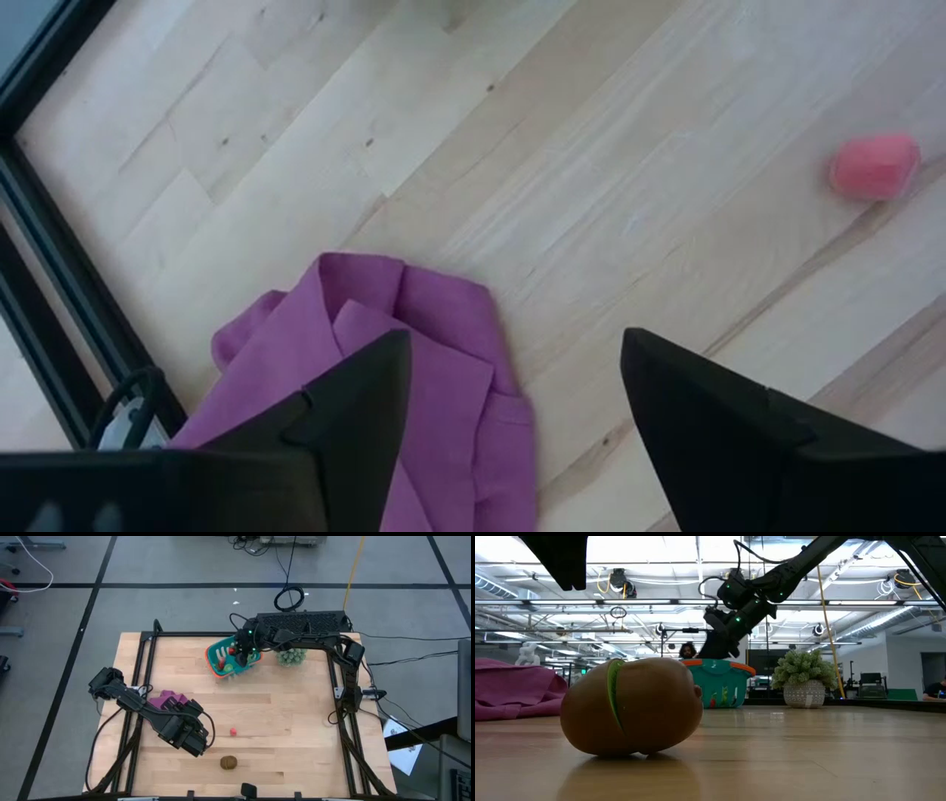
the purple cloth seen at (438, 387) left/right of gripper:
left
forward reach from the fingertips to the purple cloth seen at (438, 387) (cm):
11.5
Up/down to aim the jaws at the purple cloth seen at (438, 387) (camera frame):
down
